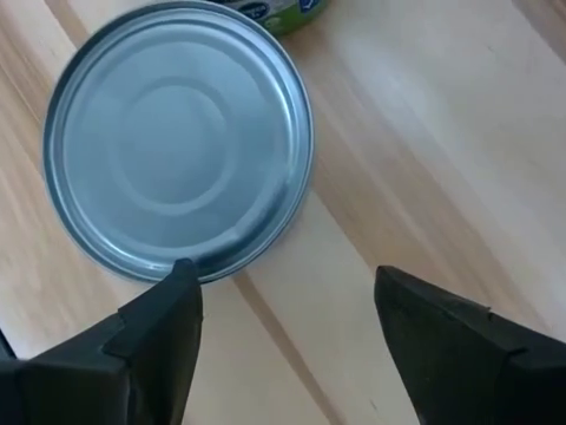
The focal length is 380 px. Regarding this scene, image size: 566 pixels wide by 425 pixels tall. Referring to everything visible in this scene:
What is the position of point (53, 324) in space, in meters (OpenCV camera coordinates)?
(-0.090, 0.044, 0.142)

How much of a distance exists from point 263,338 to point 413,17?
0.381 ft

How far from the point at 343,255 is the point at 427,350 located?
0.159 feet

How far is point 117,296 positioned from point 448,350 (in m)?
0.113

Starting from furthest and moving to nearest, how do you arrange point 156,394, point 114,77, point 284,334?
point 284,334 → point 114,77 → point 156,394

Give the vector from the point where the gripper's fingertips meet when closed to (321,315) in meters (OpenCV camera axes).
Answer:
(0.010, 0.015, 0.018)

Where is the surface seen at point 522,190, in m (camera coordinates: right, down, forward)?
(0.072, -0.007, 0.120)

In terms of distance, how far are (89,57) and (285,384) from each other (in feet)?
0.394

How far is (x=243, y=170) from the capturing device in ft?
0.354

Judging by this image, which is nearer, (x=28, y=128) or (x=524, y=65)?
(x=524, y=65)

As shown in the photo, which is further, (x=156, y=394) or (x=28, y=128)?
(x=28, y=128)

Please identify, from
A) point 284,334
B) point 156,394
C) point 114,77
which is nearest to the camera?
point 156,394

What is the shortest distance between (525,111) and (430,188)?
0.035 meters

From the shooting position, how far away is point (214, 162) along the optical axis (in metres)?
0.108

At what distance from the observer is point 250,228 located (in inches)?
4.25

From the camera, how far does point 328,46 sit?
0.424 feet

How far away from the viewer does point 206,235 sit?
0.356ft

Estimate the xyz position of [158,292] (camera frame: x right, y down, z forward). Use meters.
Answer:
(-0.028, 0.018, 0.083)

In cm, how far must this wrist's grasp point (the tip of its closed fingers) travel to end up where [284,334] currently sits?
3.0

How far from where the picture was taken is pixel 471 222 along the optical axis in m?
0.122

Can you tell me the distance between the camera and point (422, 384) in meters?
0.084

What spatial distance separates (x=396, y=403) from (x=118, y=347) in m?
0.099

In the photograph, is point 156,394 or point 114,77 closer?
point 156,394

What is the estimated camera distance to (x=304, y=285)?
0.422ft

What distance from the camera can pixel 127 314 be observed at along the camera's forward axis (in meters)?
0.071

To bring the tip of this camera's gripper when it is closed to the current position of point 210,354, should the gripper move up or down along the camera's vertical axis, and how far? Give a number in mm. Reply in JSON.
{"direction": "down", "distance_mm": 31}

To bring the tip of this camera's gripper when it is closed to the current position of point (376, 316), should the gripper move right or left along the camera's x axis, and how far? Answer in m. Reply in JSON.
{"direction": "right", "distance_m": 0.028}
